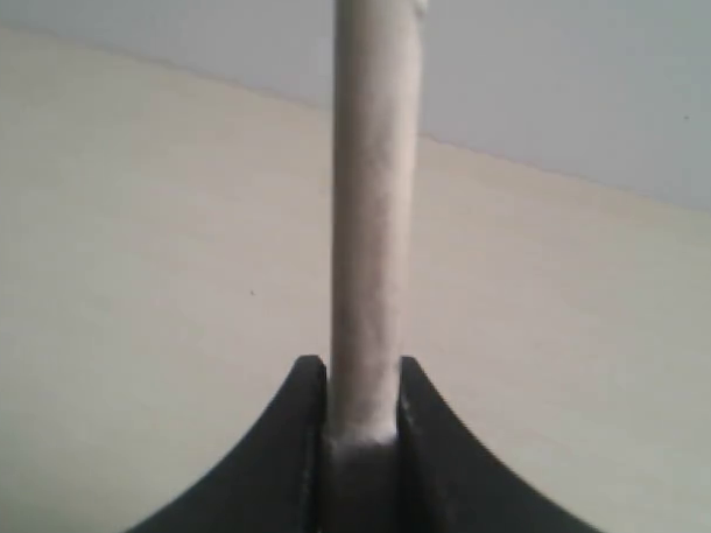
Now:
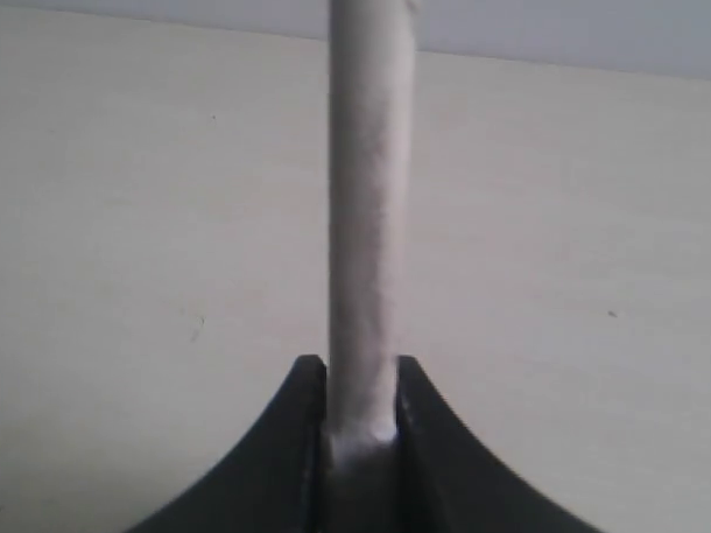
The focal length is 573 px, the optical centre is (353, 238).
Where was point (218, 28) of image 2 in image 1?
[73, 36]
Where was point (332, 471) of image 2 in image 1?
moved
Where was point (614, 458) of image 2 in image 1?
[202, 390]
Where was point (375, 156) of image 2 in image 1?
moved
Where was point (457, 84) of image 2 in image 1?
[250, 115]
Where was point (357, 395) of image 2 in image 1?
moved
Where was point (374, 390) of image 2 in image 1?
moved
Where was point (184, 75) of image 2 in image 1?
[24, 70]
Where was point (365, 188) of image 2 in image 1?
moved
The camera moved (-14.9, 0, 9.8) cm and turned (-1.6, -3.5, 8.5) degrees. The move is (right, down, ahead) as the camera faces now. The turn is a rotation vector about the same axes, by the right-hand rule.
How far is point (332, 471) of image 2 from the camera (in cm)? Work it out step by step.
Match in image 1: it moved, so can't triangulate
Depth by eye ≈ 8.8 cm
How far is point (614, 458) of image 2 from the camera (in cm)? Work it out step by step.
Match in image 1: (202, 390)
Lens distortion: small
With the camera's turn undone = (202, 390) rotated by (1.6, 3.5, -8.5) degrees = (262, 389)
Parallax in x = 262 - 614 = -352 px
Pixels from centre = 262 - 353 = -91 px
Depth = (focal length × move right - pixels from centre × move ahead) / parallax = (573 × (-14.9) - (-91) × 9.8) / (-352) = (-8537.7 - (-891.8)) / (-352) = -7645.9 / (-352) = 21.7 cm
